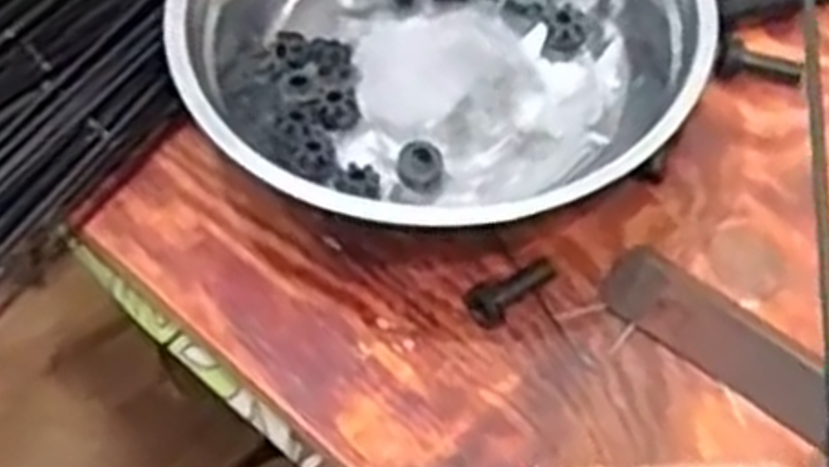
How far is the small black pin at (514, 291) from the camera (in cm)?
55.1
